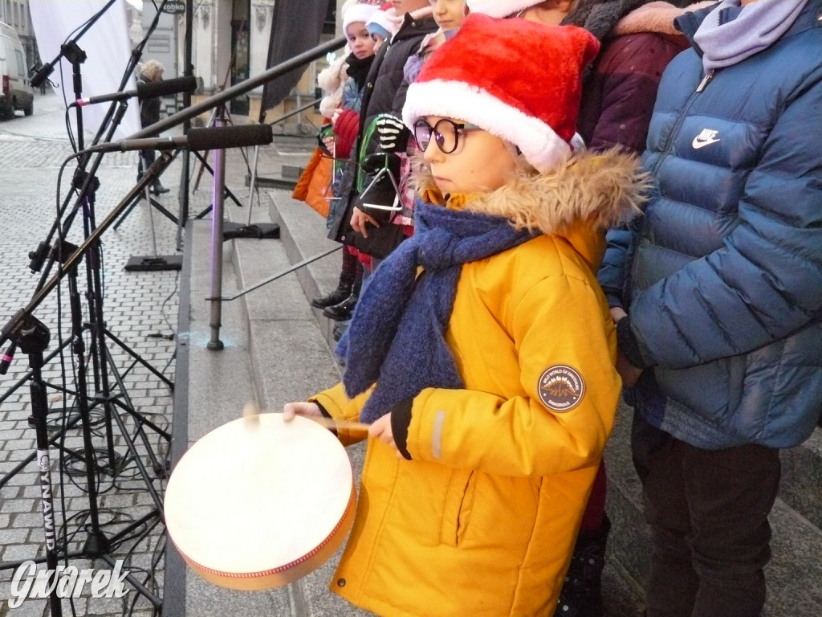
Say how far the frame drum located at x=262, y=502 is from the drumstick located at x=319, y=419. Answer in feet.
Answer: I'd say 0.5 ft.
Say how far the round black glasses located at x=441, y=133 is from the blue knitted scarf located at x=417, y=308. Answer in feet.
Answer: I'd say 0.8 ft.
Say how far the red santa hat located at x=508, y=83 is from the microphone located at x=197, y=139. Answer in feet.
Answer: I'd say 1.8 ft.
